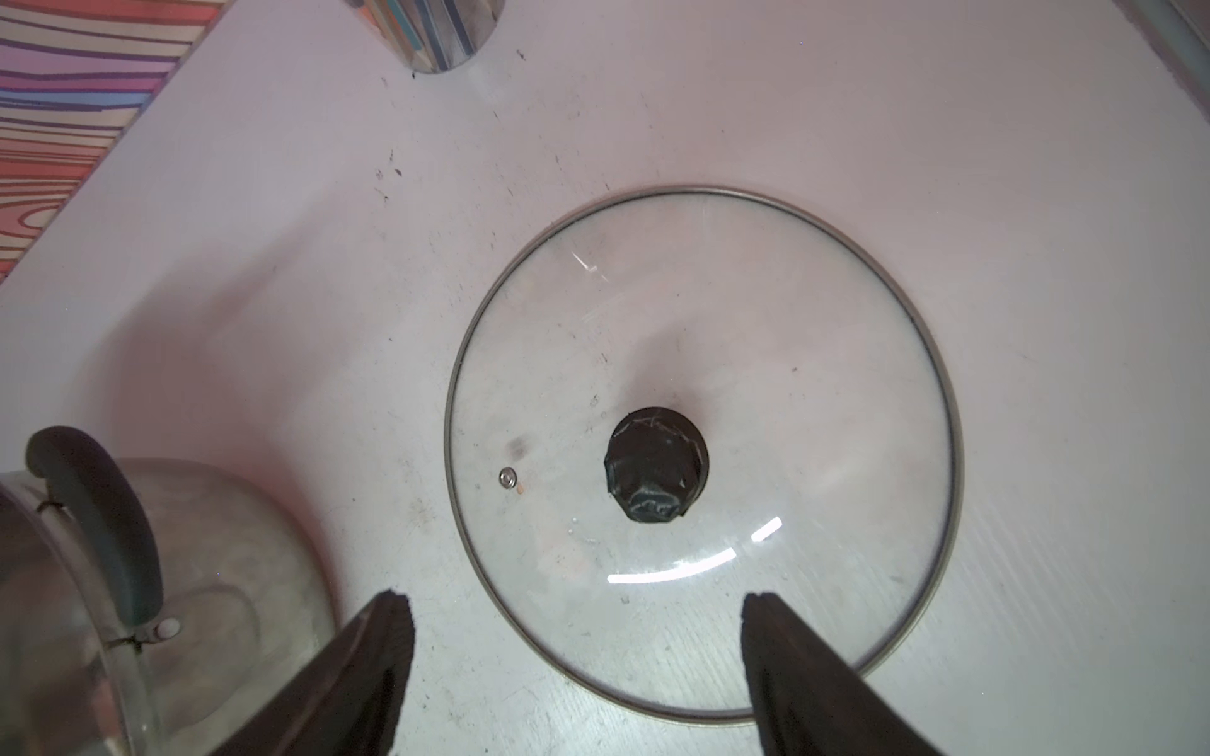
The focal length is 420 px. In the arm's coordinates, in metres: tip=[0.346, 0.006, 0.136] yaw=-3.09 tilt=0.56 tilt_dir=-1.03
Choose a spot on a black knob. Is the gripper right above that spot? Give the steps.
Black knob: pixel (657, 460)
Spot straight below the gripper: (646, 521)
Offset right in the picture: about 0.005 m
Offset up in the picture: about 0.023 m
Picture right, in the arm's axes = (cos(yaw), sin(yaw)) = (cos(-3.09), sin(-3.09)) = (-0.999, -0.052)
Picture up, in the arm's axes = (-sin(yaw), cos(yaw)) = (0.052, -0.999)
Move = offset right * picture right + offset up * picture up = 0.005 * (-0.999, -0.052) + 0.023 * (0.052, -0.999) = (-0.004, -0.023) m
Goal = tip + move = (0.346, 0.006) + (-0.004, -0.023) = (0.342, -0.017) m
Distance to move = sqrt((-0.004)^2 + (-0.023)^2) = 0.023 m
Lined up (within 0.02 m)? 0.023 >= 0.02, so no
